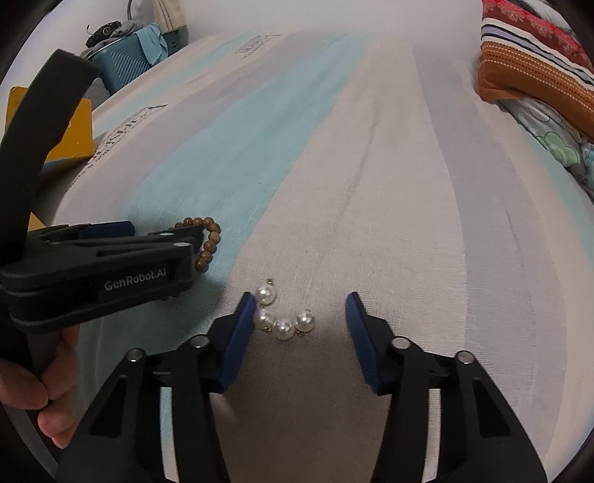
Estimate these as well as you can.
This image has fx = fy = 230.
(1) If I'm looking through this camera, how far away is the spot at (395, 246)?
Solution: Approx. 14.4 centimetres
(2) If I'm looking through this camera, how far away is the spot at (480, 246)?
Solution: Approx. 14.2 centimetres
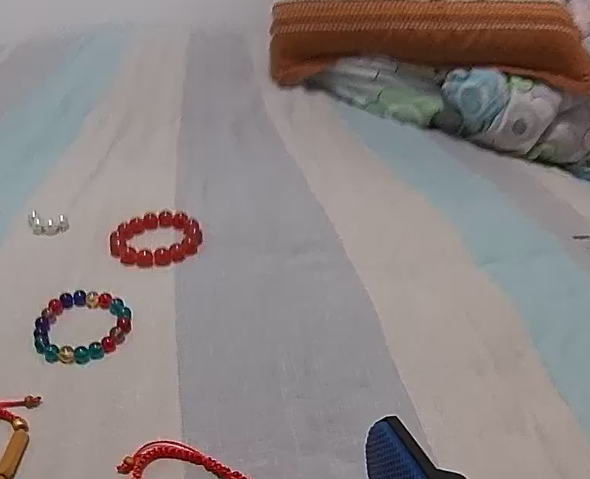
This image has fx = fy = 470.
(3) If I'm looking through this camera, how far away is the spot at (67, 300)?
Solution: Approx. 29.4 centimetres
(4) If I'm looking through this camera, how far away is the spot at (332, 34)?
Solution: Approx. 87.2 centimetres
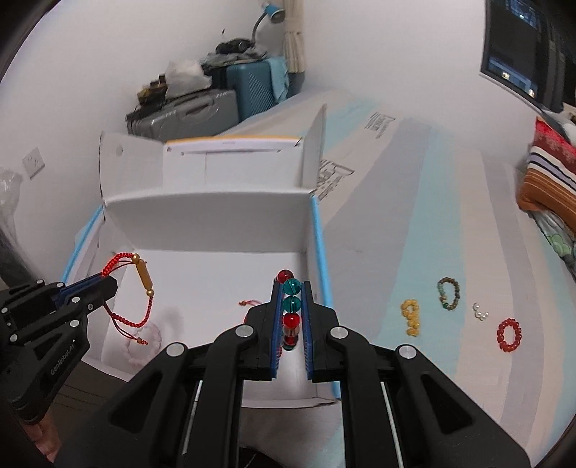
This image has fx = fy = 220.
(5) If I'm looking through this camera, how far away is the spot at (139, 294)?
Solution: Approx. 28.8 centimetres
(6) If I'm looking through this camera, how far away is the spot at (306, 305)?
Solution: Approx. 9.7 centimetres
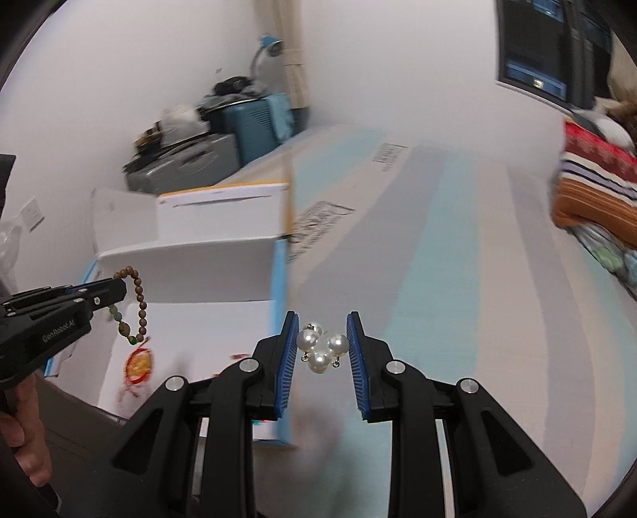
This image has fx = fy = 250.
(7) If I'm looking through this camera, how far away is the spot at (324, 232)?
Solution: Approx. 53.6 centimetres
(8) If I'm looking through this camera, how far away is the spot at (409, 216)?
Solution: Approx. 59.4 centimetres
